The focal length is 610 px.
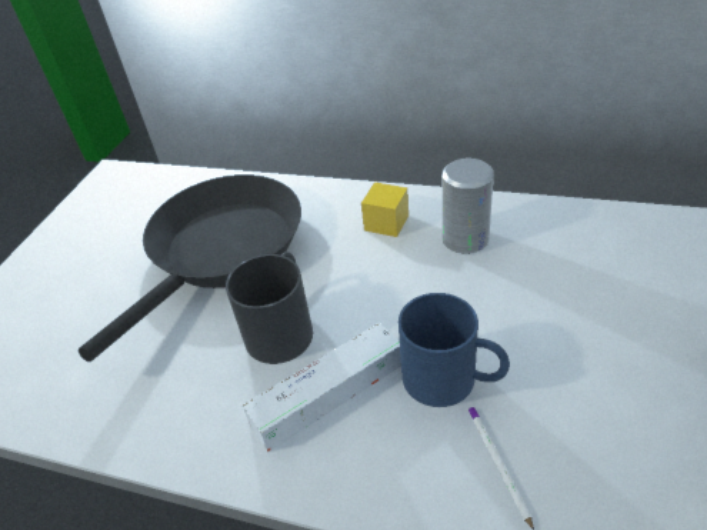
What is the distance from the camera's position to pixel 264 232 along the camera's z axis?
937 mm

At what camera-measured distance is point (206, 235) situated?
37.27 inches

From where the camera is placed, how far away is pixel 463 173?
0.80 m

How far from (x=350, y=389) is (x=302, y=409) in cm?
6.5

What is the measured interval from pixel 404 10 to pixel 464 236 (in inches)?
15.65

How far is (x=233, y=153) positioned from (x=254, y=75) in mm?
201

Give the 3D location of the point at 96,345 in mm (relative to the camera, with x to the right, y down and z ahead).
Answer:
(-304, 95, 710)

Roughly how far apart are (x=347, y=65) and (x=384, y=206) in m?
0.33

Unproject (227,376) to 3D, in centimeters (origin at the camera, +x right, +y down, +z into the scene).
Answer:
(-15.5, 13.8, 74.6)

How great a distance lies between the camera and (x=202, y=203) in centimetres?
98.5

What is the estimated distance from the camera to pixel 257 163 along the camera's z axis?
1276 mm

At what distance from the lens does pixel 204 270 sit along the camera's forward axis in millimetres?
886

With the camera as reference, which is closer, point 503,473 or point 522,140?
point 503,473

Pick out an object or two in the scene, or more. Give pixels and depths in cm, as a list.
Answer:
- cube (384, 209): 87.5 cm
- pen (502, 467): 62.0 cm
- mug (443, 369): 63.8 cm

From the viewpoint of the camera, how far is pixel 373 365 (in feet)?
2.28

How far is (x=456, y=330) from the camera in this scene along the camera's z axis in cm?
70.7

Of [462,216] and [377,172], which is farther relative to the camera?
[377,172]

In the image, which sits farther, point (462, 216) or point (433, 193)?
point (433, 193)
